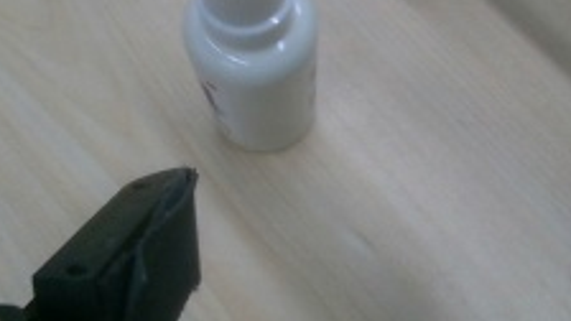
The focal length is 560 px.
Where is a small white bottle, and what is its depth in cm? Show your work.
Location: (251, 21)
Opposite edges: (184, 24), (314, 24)
Span in pixels = 314 - 184 = 130 px
Actual span ~ 2.8 cm
Depth = focal length * actual span / span in pixels = 560 * 2.8 / 130 = 12.1 cm
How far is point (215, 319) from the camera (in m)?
0.154
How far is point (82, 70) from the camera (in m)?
0.174
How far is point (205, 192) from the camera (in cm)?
16.4
